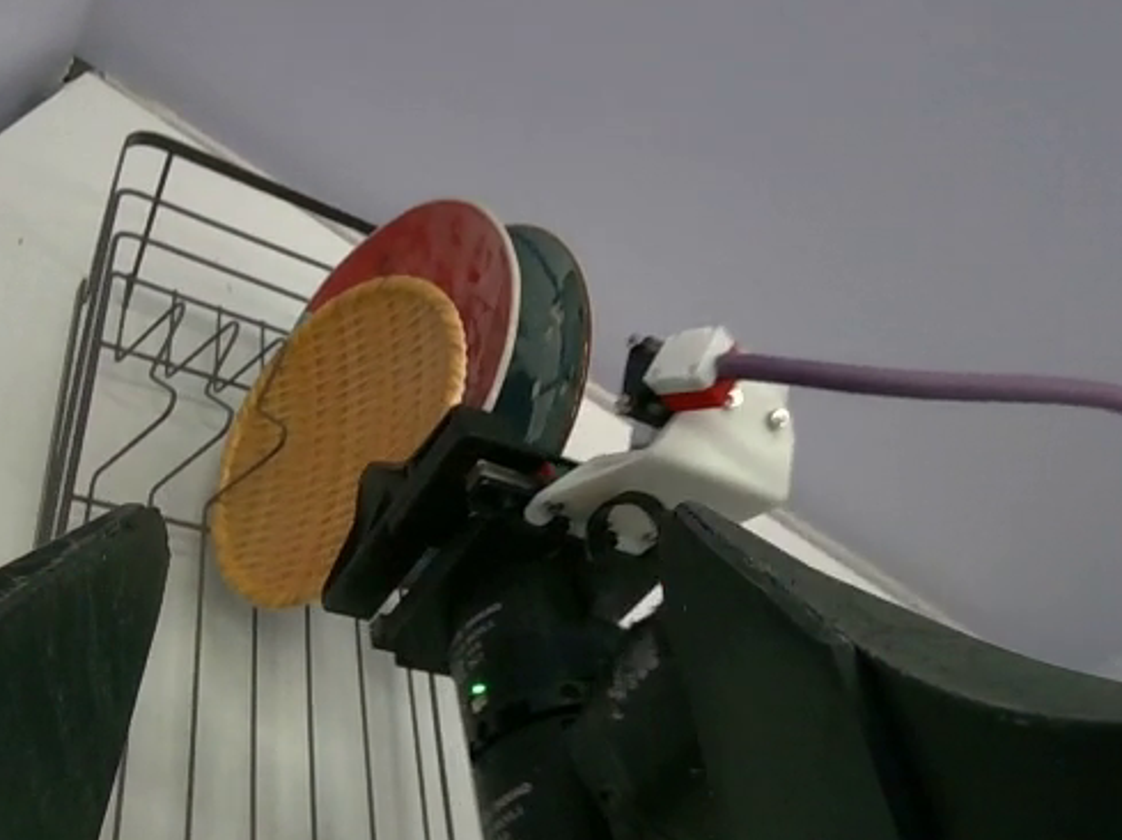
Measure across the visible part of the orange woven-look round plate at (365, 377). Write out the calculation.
True size: about 18.0 cm
Edge pixels: (225, 574), (434, 286)
Size in pixels = sqrt((434 - 225)^2 + (574 - 286)^2) = 356 px
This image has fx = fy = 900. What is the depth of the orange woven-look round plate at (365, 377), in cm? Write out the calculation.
Depth = focal length * true size / size in pixels = 900 * 18.0 / 356 = 45.5 cm
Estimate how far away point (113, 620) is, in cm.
12.7
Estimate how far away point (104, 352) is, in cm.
53.5
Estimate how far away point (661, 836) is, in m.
0.198
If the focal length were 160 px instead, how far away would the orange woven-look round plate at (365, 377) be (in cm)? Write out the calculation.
Depth = focal length * true size / size in pixels = 160 * 18.0 / 356 = 8.1 cm
